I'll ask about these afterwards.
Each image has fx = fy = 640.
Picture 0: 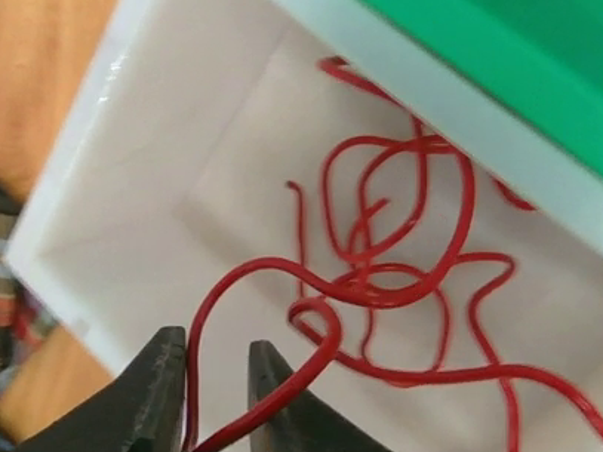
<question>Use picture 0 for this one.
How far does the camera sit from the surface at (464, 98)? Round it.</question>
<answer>I'd say 13 centimetres.</answer>
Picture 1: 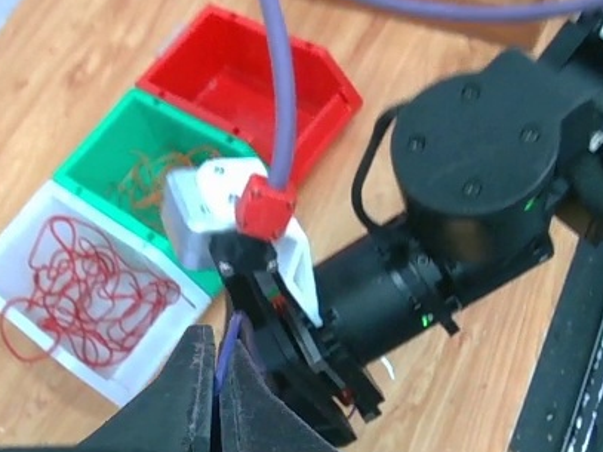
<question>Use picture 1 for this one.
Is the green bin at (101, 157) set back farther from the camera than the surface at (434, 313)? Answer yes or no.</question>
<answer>yes</answer>
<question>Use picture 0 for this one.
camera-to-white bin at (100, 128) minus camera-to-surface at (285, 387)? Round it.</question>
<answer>Depth difference is 6 centimetres.</answer>
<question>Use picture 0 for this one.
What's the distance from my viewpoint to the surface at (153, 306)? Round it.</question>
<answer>The camera is 19 centimetres from the surface at (153, 306).</answer>
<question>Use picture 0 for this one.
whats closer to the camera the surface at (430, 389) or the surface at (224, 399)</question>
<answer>Looks like the surface at (224, 399).</answer>
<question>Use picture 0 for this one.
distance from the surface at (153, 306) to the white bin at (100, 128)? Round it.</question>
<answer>Around 6 centimetres.</answer>
